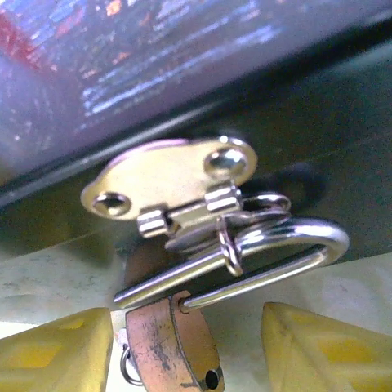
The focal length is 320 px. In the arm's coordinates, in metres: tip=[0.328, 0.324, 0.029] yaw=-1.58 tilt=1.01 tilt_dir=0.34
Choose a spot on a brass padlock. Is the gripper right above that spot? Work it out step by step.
Brass padlock: at (172, 347)
Going straight down, the gripper lands at: (185, 320)
Offset right in the picture ≈ -0.002 m
Offset up in the picture ≈ -0.007 m
Picture right, in the arm's axes = (cos(yaw), sin(yaw)) = (cos(-1.58), sin(-1.58)) = (-0.009, -1.000)
Picture up, in the arm's axes = (-sin(yaw), cos(yaw)) = (1.000, -0.009)
Move = offset right × picture right + offset up × picture up = -0.002 × (-0.009, -1.000) + (-0.007) × (1.000, -0.009) = (-0.007, 0.002) m
Target = tip + move = (0.328, 0.324) + (-0.007, 0.002) = (0.321, 0.326) m
Distance to move = √((-0.007)² + 0.002²) = 0.007 m
Lined up (within 0.02 m)? 0.007 < 0.02, so yes
